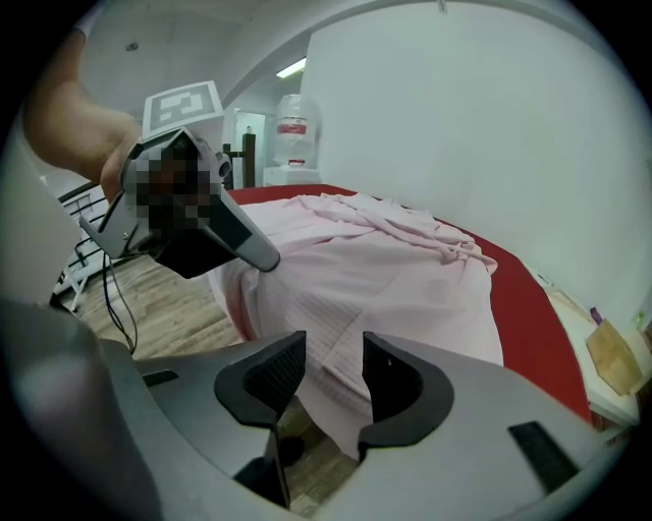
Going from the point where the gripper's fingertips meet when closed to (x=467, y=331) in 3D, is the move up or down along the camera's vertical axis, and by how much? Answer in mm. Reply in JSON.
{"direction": "down", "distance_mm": 21}

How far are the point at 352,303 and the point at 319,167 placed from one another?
1.078 metres

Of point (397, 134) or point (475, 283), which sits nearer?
point (475, 283)

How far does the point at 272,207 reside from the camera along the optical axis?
383 mm

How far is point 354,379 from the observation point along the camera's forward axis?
97 millimetres

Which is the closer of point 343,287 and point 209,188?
point 209,188

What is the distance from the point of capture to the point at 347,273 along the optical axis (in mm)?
185

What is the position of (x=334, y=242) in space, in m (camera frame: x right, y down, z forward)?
(0.003, -0.024, 0.235)

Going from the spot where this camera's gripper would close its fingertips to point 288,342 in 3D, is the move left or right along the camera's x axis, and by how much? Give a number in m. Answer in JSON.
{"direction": "left", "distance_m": 0.019}

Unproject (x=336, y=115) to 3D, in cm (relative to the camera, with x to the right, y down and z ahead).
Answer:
(2.4, -89.3, 75.5)

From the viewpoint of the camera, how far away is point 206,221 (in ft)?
0.267

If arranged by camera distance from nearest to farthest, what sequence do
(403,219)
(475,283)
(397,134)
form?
(475,283) < (403,219) < (397,134)

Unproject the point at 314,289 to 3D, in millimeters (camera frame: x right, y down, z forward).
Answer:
(-19, 32, 154)

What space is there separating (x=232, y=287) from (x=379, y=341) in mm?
182

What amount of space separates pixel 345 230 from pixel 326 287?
0.170 meters

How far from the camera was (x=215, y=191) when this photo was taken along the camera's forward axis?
81 mm

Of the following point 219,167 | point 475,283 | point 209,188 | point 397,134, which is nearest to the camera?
point 209,188

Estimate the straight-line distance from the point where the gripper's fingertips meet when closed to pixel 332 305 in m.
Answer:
0.035

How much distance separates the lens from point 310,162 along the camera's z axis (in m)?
0.915

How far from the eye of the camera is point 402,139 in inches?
23.77

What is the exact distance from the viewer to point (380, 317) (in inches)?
5.30

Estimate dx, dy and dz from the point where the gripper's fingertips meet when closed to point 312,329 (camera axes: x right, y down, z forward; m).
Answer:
(-0.011, 0.009, 0.020)

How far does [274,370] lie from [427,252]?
278 mm

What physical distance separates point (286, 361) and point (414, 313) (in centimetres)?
12.7

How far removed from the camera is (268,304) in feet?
0.488

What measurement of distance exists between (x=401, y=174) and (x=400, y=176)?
0.038 ft
